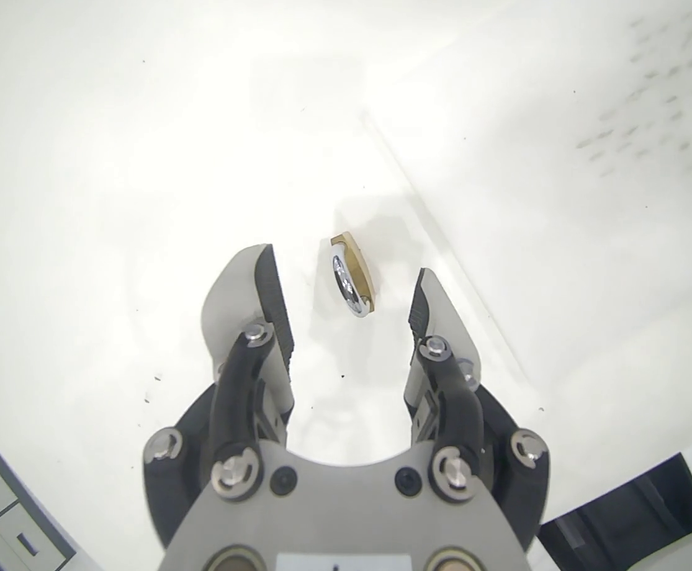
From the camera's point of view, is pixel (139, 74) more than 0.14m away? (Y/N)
Y
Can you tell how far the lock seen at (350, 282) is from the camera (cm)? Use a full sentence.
The camera sees the lock seen at (350, 282) at a depth of 12.9cm.
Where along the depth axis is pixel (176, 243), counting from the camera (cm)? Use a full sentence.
Measured from the camera, pixel (176, 243) is 20.0cm away.
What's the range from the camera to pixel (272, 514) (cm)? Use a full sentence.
Pixel (272, 514) appears at a camera distance of 5.6cm.
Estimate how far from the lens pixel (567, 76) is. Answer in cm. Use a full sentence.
Measured from the camera, pixel (567, 76) is 14.9cm away.
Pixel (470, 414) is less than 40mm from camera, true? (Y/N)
N
